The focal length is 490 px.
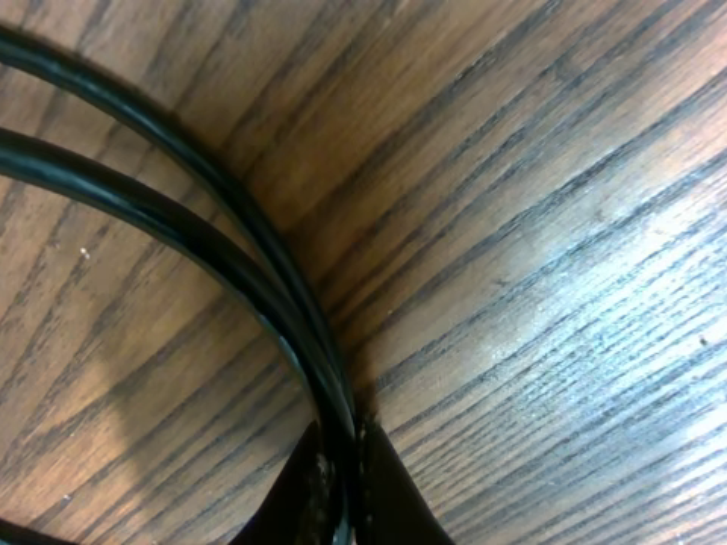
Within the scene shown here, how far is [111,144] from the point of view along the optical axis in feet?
0.24

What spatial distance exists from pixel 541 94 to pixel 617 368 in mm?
49

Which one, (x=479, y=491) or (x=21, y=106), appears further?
(x=479, y=491)

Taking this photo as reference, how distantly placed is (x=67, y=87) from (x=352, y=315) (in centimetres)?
5.5

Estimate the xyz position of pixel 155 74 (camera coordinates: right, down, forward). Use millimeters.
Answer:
(-30, -28, 69)

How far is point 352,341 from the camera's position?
0.282ft

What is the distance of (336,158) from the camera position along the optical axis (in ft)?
0.24

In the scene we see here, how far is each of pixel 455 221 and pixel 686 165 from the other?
3.3 cm

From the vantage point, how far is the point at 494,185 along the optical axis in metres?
0.07

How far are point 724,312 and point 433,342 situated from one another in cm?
4.7

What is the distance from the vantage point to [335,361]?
85 mm

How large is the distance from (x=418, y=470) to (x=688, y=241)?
0.06 m

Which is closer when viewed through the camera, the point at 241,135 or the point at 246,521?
the point at 241,135

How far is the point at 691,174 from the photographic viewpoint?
0.07 metres

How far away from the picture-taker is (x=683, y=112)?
67 millimetres

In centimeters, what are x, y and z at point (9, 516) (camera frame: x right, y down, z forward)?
(-8.3, 5.7, 11.2)

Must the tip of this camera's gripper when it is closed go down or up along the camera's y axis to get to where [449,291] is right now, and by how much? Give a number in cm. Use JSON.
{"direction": "up", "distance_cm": 3.1}

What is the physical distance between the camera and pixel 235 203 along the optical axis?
0.244 feet

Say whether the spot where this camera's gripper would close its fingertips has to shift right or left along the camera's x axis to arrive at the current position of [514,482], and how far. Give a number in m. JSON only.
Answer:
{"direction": "right", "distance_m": 0.033}

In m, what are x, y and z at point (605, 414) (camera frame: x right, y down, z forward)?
(0.044, 0.026, 0.089)

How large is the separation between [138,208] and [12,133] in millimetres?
22

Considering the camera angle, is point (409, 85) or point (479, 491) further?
point (479, 491)

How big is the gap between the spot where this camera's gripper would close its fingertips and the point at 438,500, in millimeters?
23

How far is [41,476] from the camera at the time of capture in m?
0.10

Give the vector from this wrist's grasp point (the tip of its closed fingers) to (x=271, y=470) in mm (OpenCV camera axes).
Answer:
(-16, 7, 5)
